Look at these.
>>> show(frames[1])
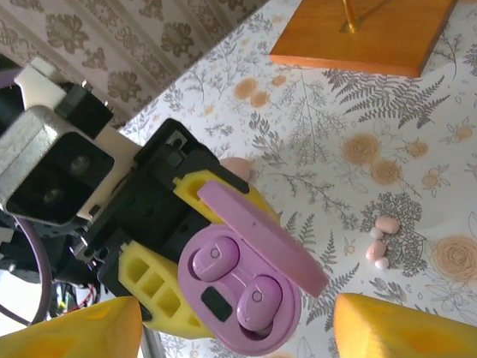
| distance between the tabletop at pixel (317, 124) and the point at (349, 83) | 7 centimetres |
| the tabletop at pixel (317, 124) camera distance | 43 centimetres |
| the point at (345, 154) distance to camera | 39 centimetres |
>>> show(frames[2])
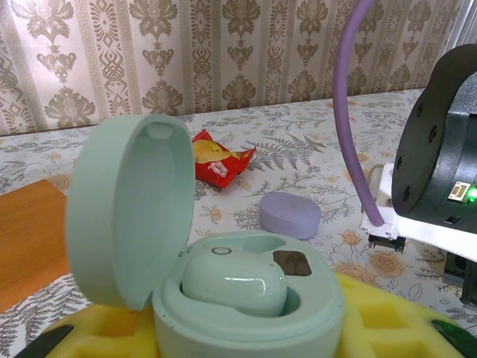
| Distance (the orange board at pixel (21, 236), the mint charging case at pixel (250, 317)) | 27 centimetres |
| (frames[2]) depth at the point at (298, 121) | 52 centimetres |
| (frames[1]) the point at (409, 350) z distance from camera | 6 centimetres |
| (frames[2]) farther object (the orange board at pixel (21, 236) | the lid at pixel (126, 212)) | the orange board |
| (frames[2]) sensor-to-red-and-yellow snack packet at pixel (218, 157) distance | 35 centimetres |
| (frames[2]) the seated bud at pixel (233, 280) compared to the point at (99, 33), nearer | the seated bud at pixel (233, 280) |
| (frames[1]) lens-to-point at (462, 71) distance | 37 centimetres |
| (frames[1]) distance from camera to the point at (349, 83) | 43 centimetres |
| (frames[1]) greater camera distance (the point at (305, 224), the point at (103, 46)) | the point at (103, 46) |
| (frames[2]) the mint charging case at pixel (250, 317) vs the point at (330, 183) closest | the mint charging case at pixel (250, 317) |
